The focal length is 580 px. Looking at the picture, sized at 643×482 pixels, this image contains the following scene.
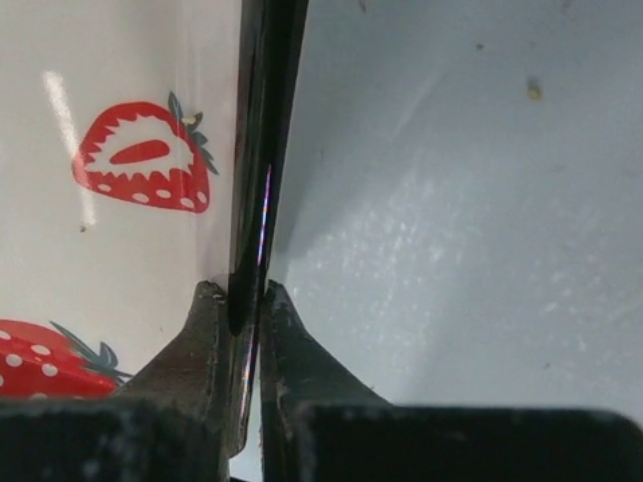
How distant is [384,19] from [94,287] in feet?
0.408

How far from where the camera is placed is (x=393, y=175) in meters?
0.123

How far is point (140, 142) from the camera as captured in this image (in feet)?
0.414

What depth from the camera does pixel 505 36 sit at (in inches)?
3.80

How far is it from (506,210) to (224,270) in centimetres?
7.1

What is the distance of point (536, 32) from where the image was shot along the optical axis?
9.5cm

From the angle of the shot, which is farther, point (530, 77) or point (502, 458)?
point (530, 77)

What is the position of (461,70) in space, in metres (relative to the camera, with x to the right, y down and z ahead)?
(0.024, -0.029, 0.102)

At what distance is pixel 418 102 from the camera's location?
0.356 ft

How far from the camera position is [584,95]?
0.102m

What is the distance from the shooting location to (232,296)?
0.130m

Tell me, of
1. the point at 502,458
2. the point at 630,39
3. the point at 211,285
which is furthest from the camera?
the point at 211,285

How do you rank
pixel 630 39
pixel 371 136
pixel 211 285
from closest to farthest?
pixel 630 39 < pixel 371 136 < pixel 211 285

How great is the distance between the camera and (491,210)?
4.94 inches

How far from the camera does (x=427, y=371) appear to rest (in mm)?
179

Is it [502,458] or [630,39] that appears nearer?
[502,458]

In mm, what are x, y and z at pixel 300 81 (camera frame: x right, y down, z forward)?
(-4, -30, 109)

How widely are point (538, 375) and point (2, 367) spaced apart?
21.2 cm

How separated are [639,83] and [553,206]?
0.097ft

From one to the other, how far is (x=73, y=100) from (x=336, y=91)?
0.190 ft

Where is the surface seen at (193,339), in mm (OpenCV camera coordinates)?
(-23, 17, 101)

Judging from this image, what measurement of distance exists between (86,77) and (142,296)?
3.04 inches

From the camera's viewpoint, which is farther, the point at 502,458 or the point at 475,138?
the point at 475,138
